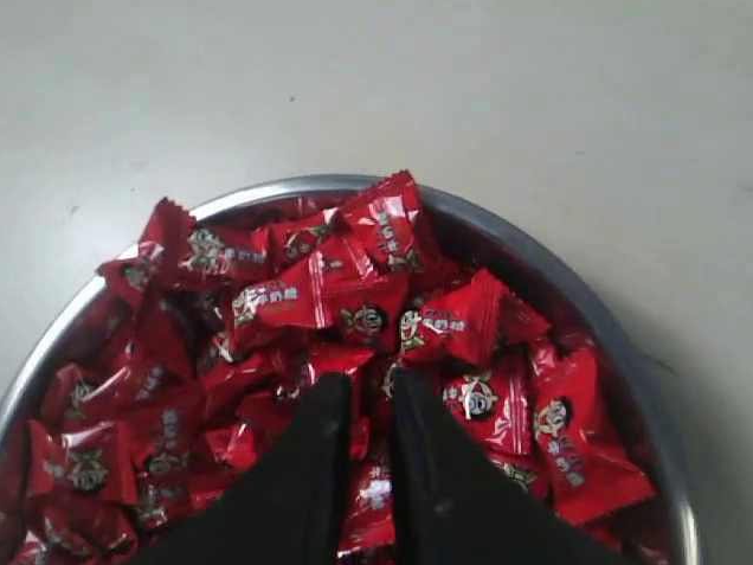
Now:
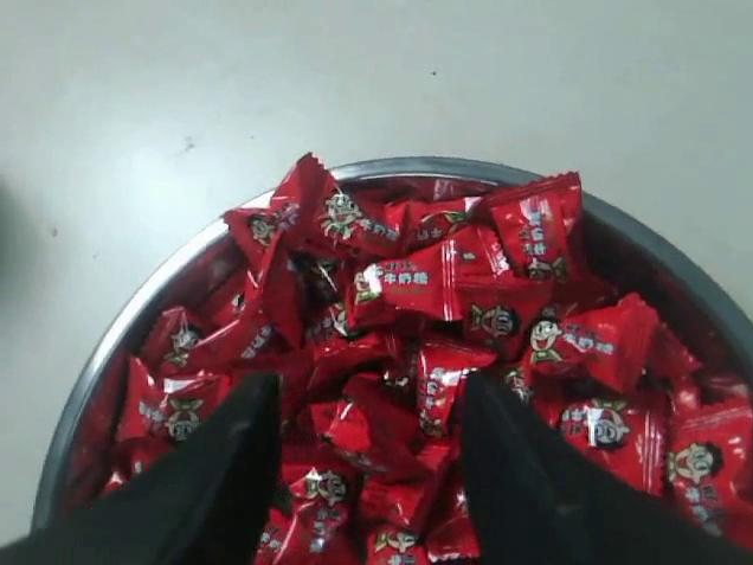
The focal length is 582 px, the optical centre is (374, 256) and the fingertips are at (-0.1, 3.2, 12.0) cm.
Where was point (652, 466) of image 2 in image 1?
[520, 428]
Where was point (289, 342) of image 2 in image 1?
[180, 377]
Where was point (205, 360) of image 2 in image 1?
[101, 410]
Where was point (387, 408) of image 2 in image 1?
[281, 421]
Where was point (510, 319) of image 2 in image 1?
[378, 315]
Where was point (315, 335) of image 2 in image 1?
[204, 366]
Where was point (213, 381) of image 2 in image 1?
[111, 428]
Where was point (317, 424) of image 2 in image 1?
[214, 449]
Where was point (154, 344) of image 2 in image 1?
[53, 404]
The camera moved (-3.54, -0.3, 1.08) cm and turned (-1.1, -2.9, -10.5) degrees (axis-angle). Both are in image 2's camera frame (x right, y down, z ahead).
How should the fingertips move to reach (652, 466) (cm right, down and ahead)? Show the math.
Match in image 1: (520, 428)
Lens distortion: small
Without the rotation = (520, 428) rotated by (1.1, 2.9, 10.5) degrees = (517, 445)
Parallax in x = 517 - 652 = -135 px
Pixels from centre = 517 - 374 = 143 px
Depth = (focal length × move right - pixels from centre × move ahead) / parallax = (582 × (-3.54) - 143 × 1.08) / (-135) = (-2060.28 - 154.44) / (-135) = -2214.72 / (-135) = 16.4 cm
Right of the camera ≈ 7.7 cm
Down from the camera ≈ 5.8 cm
From the fingertips = (right, down, depth) - fingertips = (7.7, 5.8, 16.4) - (-0.1, 3.2, 12.0) = (7.8, 2.6, 4.4) cm
Between the fingers? no
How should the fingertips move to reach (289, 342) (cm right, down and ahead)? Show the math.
Match in image 1: (180, 377)
Lens distortion: small
Without the rotation = (180, 377) rotated by (1.1, 2.9, 10.5) degrees = (195, 330)
Parallax in x = 195 - 289 = -94 px
Pixels from centre = 195 - 374 = -179 px
Depth = (focal length × move right - pixels from centre × move ahead) / parallax = (582 × (-3.54) - (-179) × 1.08) / (-94) = (-2060.28 - (-193.32)) / (-94) = -1866.96 / (-94) = 19.9 cm
Right of the camera = (x - centre x) × depth / focal length = (289 - 374) × 19.9 / 582 = -2.9 cm
Down from the camera = (y - centre y) × depth / focal length = (342 - 256) × 19.9 / 582 = 2.9 cm
From the fingertips = (right, down, depth) - fingertips = (-2.9, 2.9, 19.9) - (-0.1, 3.2, 12.0) = (-2.8, -0.3, 7.9) cm
Between the fingers? no
